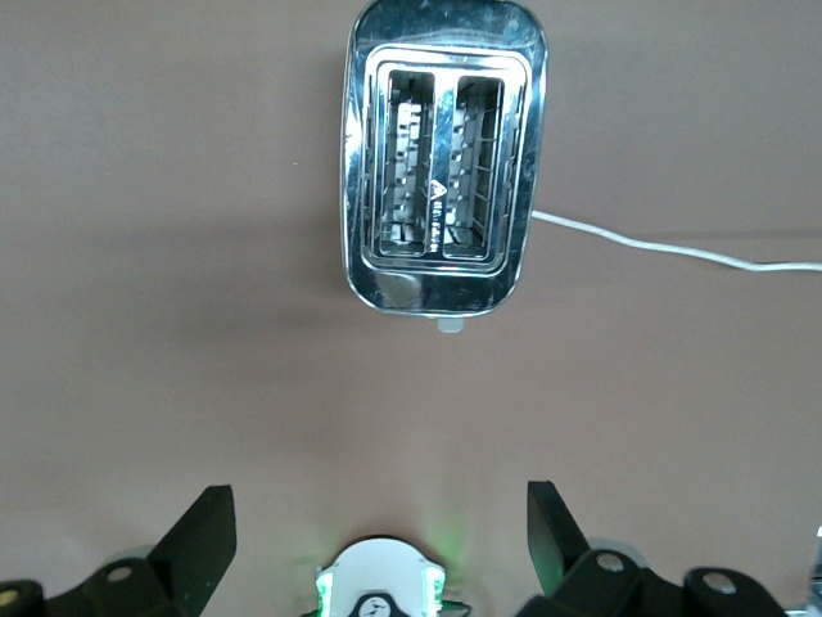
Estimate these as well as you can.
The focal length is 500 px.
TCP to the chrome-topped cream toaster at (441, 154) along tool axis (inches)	9.2
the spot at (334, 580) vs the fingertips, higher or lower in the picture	lower
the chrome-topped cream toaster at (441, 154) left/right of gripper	right
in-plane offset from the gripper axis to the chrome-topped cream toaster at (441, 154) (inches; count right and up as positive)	1.3, 6.0
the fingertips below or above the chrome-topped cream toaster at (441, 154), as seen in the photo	below
